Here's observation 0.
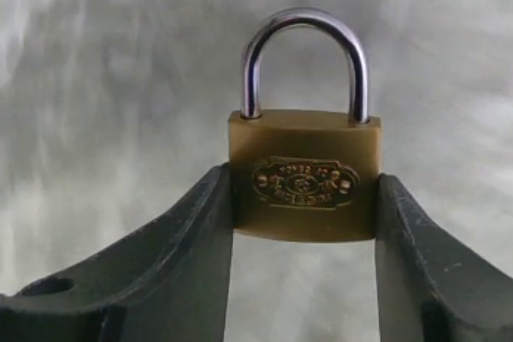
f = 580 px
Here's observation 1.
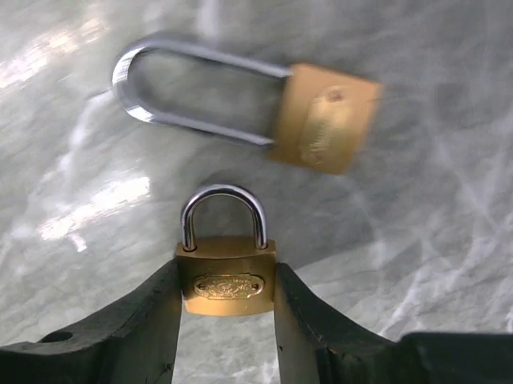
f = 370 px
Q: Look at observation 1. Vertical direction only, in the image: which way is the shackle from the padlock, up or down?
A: Up.
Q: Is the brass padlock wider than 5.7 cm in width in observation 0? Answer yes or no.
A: No.
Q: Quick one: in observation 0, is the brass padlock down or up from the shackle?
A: Down.
